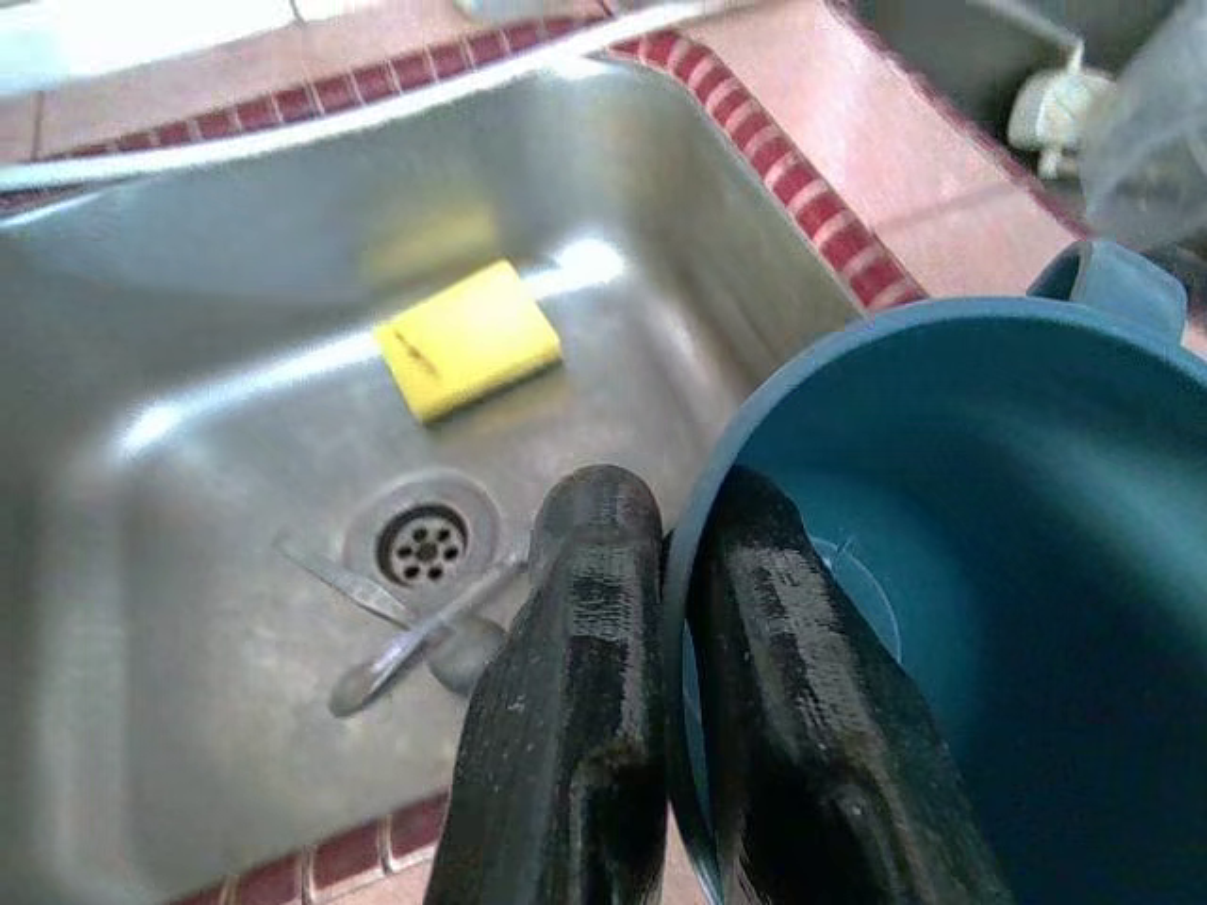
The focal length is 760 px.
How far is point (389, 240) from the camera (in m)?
0.43
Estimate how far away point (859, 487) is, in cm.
12.0
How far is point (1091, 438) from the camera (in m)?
0.09
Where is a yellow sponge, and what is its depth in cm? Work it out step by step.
Location: (476, 338)
Edges: (394, 378), (535, 307)
Size in pixels = √((535 - 394)² + (378 - 307)²) = 158 px
Physical size ≈ 9.2 cm
Depth = focal length · physical size / size in pixels = 760 · 9.2 / 158 = 44.3 cm
